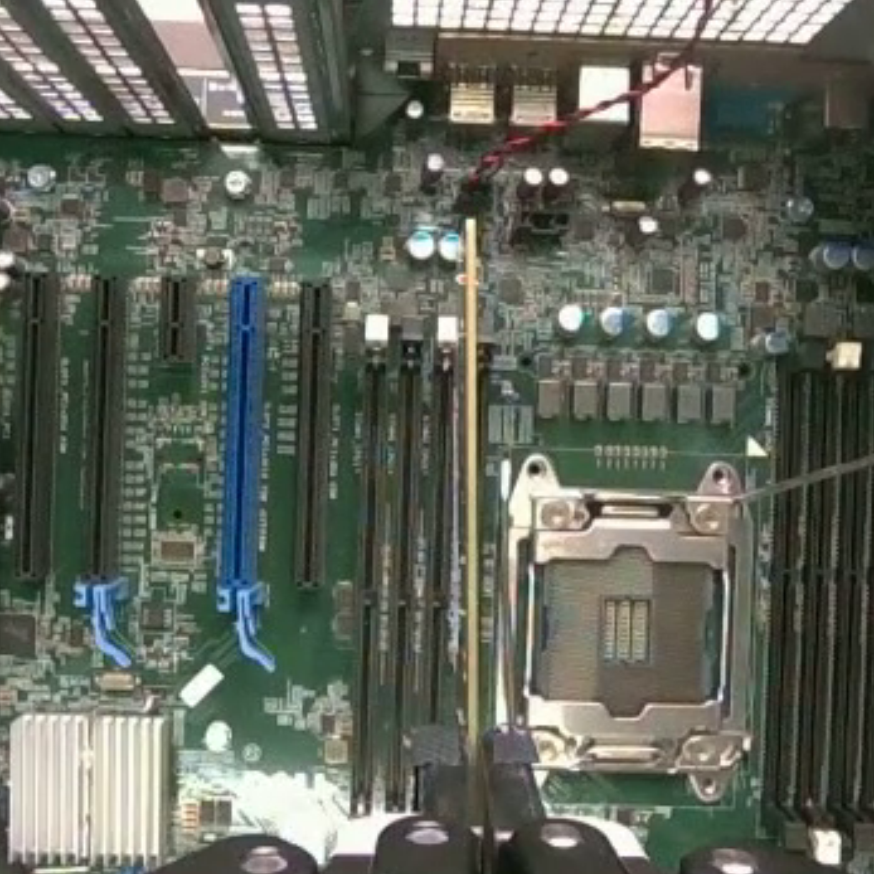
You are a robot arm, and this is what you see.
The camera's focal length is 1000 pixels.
> Which vertical edge of the picture, right or left, is nearest to the square silver processor socket? Answer in JSON.
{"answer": "right"}
> The square silver processor socket would fall on which page of a book spread, left or right, if the image is printed as-is? Answer in JSON.
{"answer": "right"}
